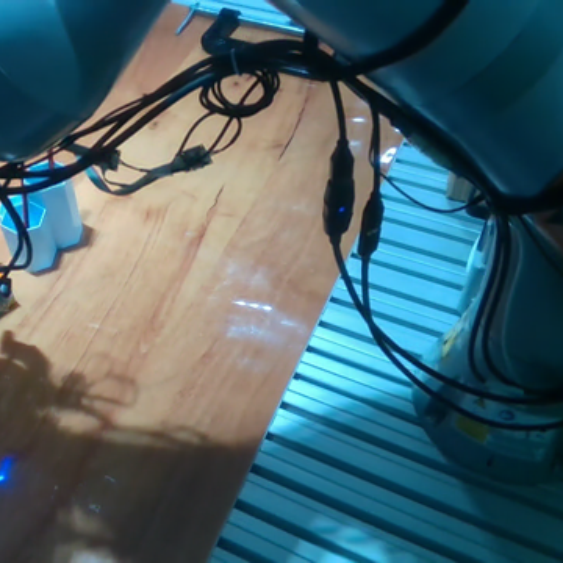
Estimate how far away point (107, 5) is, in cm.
43.0
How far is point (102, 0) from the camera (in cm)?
42.7
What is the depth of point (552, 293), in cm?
65.6
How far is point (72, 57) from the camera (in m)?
0.423
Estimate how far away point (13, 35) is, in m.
0.408
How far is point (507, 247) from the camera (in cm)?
67.0
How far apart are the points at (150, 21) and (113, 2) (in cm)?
3.9
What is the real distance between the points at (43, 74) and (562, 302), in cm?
50.2
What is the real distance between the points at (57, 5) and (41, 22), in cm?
1.4
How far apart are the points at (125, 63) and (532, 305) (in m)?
0.435
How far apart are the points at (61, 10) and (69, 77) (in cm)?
3.8
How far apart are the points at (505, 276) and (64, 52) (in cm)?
46.3
